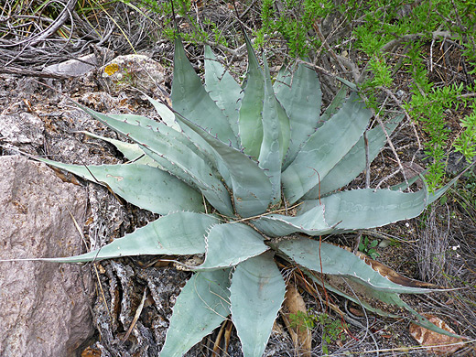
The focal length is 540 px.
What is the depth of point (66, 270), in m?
1.007
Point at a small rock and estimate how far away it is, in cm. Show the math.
Location: (134, 74)
Endpoints: (101, 72), (165, 74)
Size in pixels = sqrt((165 - 101)^2 + (74 - 72)^2) = 64 px
True size ≈ 16.9 cm
Distance = focal length * true size / size in pixels = 540 * 16.9 / 64 = 142.6 cm
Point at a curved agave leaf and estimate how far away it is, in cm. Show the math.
Location: (155, 240)
Endpoints: (41, 260), (217, 221)
Size in pixels = sqrt((217 - 41)^2 + (260 - 221)^2) = 180 px
True size ≈ 32.4 cm
Distance = focal length * true size / size in pixels = 540 * 32.4 / 180 = 97.2 cm
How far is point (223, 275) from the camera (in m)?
1.026
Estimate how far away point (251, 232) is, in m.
1.027
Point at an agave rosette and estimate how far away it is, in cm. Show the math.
Location: (250, 194)
Endpoints: (44, 161), (415, 216)
Size in pixels = sqrt((415 - 44)^2 + (216 - 161)^2) = 375 px
True size ≈ 70.9 cm
Distance = focal length * true size / size in pixels = 540 * 70.9 / 375 = 102.1 cm
